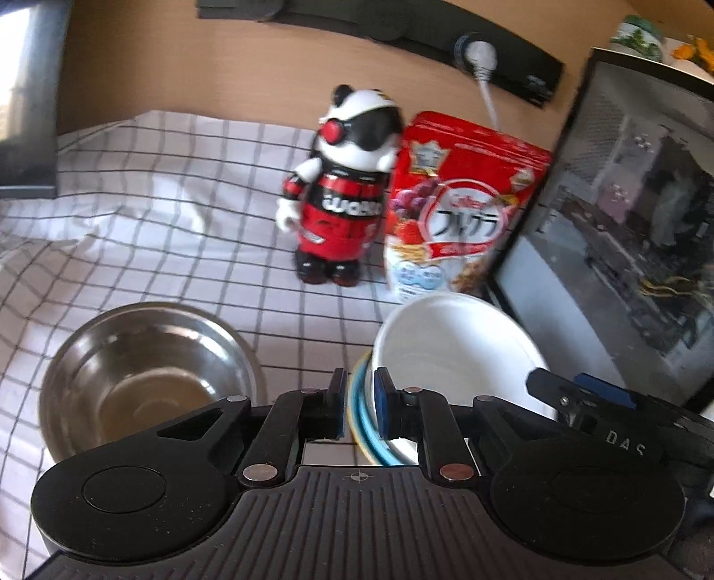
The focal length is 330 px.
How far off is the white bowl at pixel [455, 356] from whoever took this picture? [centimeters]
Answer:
28.4
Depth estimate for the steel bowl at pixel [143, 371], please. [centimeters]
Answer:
23.9
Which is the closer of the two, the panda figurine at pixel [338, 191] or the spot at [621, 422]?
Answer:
spot at [621, 422]
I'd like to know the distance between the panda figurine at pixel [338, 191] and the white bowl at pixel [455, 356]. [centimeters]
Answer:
20.4
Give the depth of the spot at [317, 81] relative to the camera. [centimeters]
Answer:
36.1
